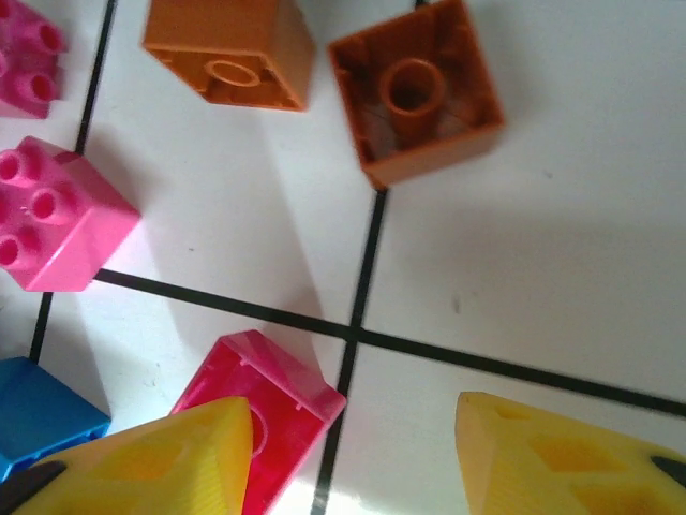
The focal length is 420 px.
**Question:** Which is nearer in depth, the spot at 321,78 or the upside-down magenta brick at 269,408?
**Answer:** the upside-down magenta brick at 269,408

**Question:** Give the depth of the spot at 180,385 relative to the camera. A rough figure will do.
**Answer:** 12 cm

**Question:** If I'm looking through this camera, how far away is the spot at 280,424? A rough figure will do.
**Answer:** 10 cm

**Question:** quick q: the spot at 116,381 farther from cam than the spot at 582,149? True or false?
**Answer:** true

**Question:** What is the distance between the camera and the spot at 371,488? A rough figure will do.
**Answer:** 11 cm

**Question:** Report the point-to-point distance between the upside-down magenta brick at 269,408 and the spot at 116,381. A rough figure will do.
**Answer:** 6 cm

